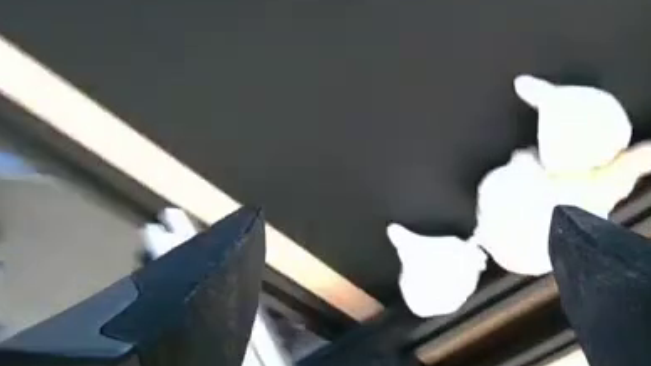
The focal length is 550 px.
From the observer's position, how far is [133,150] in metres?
0.204

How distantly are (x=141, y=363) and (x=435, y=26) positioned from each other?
0.464ft

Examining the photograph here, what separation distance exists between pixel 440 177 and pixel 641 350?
137 mm

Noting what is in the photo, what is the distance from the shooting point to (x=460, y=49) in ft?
0.578

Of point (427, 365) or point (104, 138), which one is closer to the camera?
point (104, 138)

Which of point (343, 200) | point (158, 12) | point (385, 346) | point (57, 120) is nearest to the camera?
point (158, 12)

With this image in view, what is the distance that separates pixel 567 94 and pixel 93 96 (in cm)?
16.2

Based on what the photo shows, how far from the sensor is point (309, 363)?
271 millimetres

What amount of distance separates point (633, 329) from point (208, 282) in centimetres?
6.3

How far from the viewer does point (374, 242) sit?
0.236 m

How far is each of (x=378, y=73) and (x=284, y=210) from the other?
7.1cm

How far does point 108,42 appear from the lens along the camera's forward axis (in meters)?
0.176

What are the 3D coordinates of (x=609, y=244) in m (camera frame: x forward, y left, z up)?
(0.085, -0.046, -0.010)

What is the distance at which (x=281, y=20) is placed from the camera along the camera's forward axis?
0.171 m

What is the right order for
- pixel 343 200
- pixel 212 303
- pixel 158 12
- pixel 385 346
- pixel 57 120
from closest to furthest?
pixel 212 303 < pixel 158 12 < pixel 57 120 < pixel 343 200 < pixel 385 346

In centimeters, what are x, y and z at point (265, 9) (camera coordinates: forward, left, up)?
(16.8, 1.8, 5.4)

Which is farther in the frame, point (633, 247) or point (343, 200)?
point (343, 200)

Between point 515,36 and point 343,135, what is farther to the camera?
point 343,135

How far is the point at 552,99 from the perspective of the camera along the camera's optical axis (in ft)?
0.589

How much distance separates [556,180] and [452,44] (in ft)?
0.201

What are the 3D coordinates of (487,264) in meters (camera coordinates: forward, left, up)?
(0.226, -0.068, -0.034)

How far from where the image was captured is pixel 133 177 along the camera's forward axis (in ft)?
0.697

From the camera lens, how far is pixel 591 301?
0.297 feet
